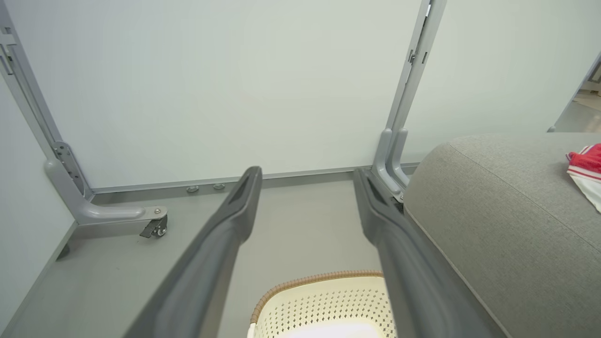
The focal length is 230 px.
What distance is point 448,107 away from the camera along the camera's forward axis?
811 mm

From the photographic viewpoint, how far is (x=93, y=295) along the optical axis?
1.566 ft

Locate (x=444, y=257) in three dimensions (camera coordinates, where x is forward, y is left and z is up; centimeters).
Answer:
(50.6, -32.0, -21.1)

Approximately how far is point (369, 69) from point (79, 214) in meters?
0.836

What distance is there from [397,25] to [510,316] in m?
0.688

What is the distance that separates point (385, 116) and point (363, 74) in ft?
0.579

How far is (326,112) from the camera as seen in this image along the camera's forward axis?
70.2 centimetres

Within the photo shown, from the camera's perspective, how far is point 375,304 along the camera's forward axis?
1.470 feet

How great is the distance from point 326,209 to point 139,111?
595mm

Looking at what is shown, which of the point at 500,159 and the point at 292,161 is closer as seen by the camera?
the point at 500,159

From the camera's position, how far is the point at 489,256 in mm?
411

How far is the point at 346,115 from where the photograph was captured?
2.384ft

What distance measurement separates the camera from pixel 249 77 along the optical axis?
589 mm

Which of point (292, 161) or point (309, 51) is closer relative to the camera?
point (309, 51)

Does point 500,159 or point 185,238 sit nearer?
point 500,159

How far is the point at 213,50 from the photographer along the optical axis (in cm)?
53.5

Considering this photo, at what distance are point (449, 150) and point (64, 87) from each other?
0.887 meters

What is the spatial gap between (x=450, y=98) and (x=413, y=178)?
0.384 m

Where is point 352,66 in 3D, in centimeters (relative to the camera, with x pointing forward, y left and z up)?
(64.5, -14.6, 27.2)

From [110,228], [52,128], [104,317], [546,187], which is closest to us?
[546,187]

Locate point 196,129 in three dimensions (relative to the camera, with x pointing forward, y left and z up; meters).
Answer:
(0.624, 0.284, 0.091)

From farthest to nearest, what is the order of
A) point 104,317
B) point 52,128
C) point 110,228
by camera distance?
1. point 110,228
2. point 52,128
3. point 104,317

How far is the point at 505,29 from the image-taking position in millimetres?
693
